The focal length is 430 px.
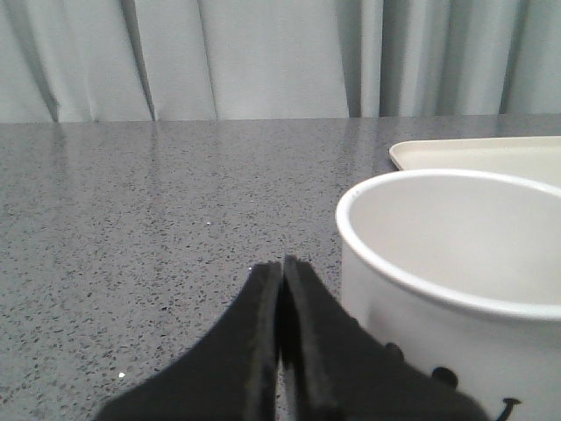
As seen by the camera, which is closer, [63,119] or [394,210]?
[394,210]

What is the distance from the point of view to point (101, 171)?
425 millimetres

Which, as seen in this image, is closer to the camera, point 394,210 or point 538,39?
point 394,210

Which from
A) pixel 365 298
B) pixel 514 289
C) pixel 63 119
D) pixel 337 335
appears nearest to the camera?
pixel 337 335

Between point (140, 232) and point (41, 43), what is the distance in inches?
14.54

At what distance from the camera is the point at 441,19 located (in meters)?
0.565

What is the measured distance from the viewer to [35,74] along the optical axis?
56.5cm

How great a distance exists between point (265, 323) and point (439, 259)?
0.130m

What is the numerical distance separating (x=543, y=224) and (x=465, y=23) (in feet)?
1.603

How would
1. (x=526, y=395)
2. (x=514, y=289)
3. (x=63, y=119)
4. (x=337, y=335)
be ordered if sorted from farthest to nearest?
(x=63, y=119) > (x=514, y=289) > (x=526, y=395) > (x=337, y=335)

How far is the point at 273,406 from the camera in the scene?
58 mm

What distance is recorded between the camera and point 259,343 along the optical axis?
7.2 cm

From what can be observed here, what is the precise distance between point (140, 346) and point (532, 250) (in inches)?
6.99

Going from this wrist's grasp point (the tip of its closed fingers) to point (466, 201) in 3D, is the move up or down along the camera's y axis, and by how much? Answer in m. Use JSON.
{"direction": "up", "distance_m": 0.029}

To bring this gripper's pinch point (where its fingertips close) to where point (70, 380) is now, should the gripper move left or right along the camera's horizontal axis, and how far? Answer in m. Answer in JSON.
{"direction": "left", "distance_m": 0.093}

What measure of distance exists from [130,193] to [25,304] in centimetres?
14.9

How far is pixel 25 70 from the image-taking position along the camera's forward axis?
55.7 cm

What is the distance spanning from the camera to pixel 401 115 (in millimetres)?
614

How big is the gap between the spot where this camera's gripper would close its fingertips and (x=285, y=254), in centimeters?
16.6

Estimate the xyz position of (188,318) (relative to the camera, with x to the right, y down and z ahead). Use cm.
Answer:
(-4.9, 6.6, 22.7)

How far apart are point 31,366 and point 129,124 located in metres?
0.423

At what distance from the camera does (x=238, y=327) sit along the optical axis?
0.257 ft

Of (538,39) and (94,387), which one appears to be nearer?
(94,387)

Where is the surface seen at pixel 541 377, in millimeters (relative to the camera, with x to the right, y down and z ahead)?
(63, 45, 105)

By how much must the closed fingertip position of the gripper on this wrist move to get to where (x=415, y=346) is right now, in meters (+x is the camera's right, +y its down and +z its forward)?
(0.037, 0.009, 0.002)

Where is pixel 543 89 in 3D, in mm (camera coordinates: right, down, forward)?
(356, -140, 595)

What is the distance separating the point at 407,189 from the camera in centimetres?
18.1
